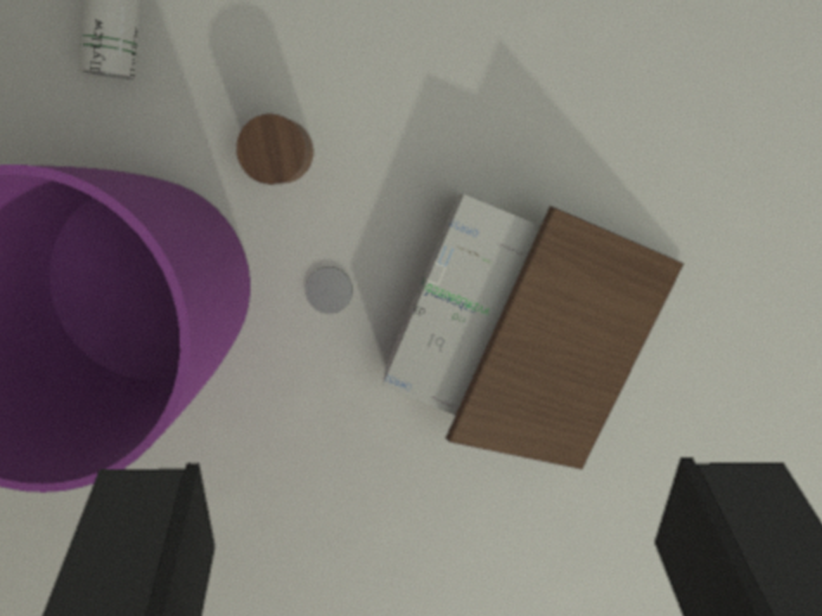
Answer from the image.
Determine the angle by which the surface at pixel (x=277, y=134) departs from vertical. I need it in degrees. Approximately 90°.
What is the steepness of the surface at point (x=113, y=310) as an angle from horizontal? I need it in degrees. Approximately 0°.
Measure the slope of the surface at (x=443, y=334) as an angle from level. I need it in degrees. Approximately 0°.
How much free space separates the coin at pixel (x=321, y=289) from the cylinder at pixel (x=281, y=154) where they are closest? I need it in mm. Approximately 37 mm.
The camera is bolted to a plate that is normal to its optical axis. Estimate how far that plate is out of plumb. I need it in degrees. Approximately 80°.
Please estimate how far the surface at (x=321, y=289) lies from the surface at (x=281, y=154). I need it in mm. Approximately 61 mm.
